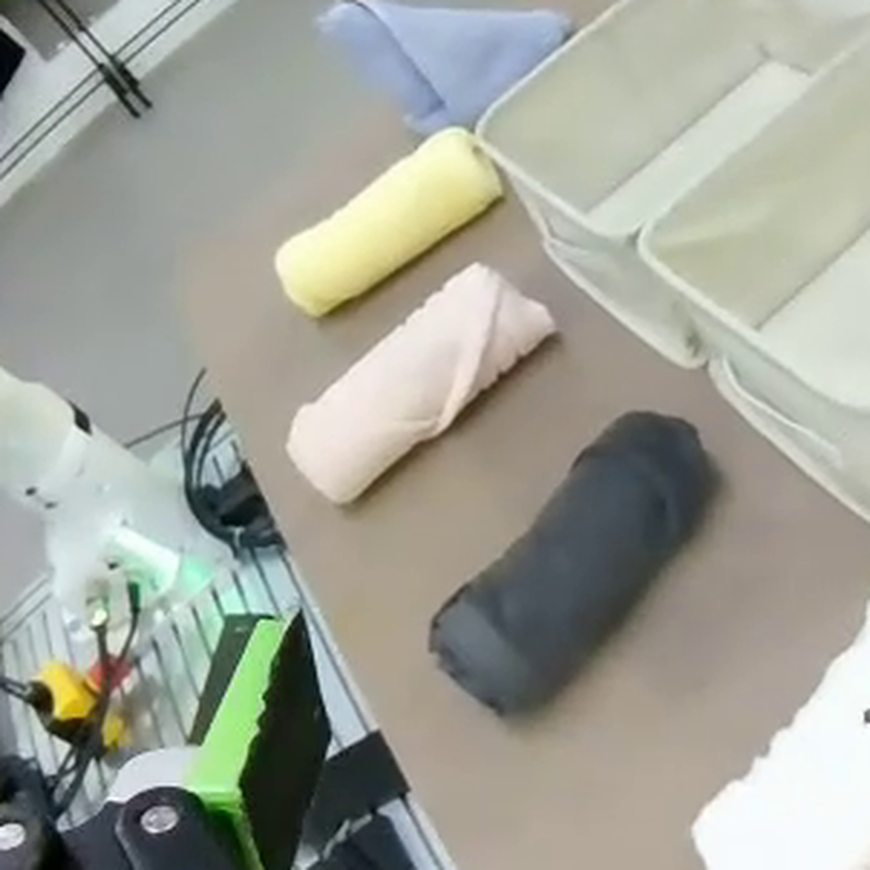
Width-wise, the dark grey towel near column 525, row 626 comes in at 7.7 cm.
From one end to the other, the dark grey towel near column 525, row 626 is roughly 20.9 cm.
From the camera's viewpoint, the closer of the dark grey towel near column 525, row 626 and the white terry towel near column 793, row 833 is the white terry towel.
The white terry towel near column 793, row 833 lies at a distance from the dark grey towel near column 525, row 626 of about 20.6 cm.
